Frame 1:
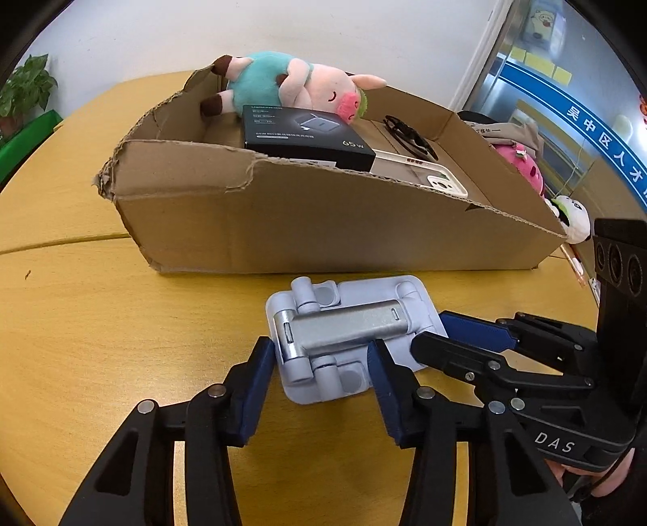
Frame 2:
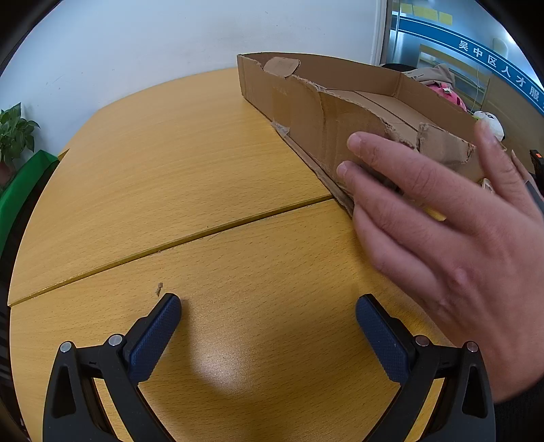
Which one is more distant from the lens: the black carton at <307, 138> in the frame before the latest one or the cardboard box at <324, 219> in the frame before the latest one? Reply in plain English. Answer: The more distant is the black carton.
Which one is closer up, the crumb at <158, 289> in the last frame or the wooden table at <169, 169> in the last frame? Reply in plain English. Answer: The crumb is closer.
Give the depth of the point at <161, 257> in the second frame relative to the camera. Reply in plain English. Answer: Looks like 15.5 centimetres.
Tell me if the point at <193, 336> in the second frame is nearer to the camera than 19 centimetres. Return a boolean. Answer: True
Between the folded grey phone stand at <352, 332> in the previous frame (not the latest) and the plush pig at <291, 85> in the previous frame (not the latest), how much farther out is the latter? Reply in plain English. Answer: The gap is 8.2 centimetres.
